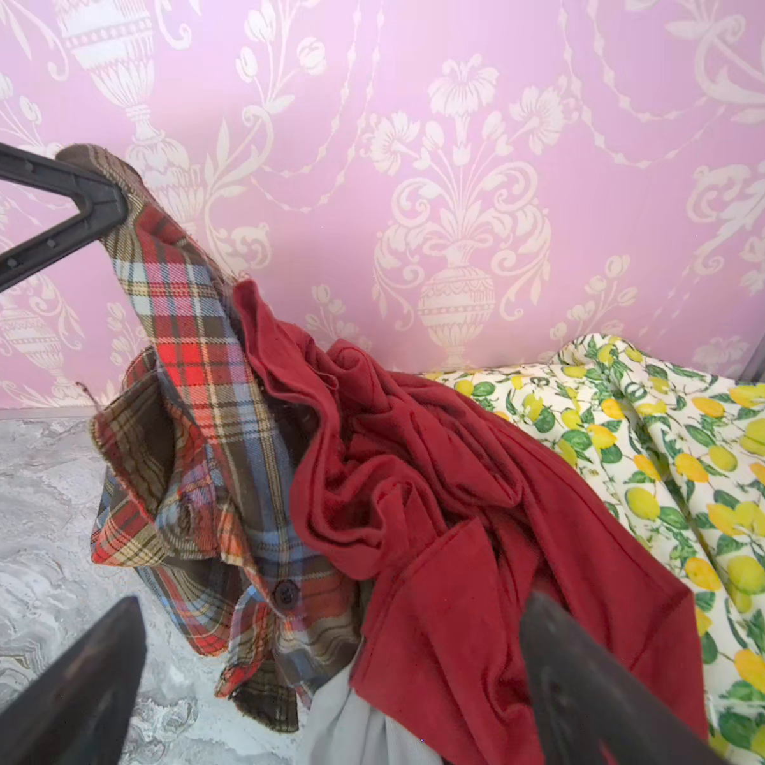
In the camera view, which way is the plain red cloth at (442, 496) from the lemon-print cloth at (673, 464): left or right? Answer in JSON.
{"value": "left"}
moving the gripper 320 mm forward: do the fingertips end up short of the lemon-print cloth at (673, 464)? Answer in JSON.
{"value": false}
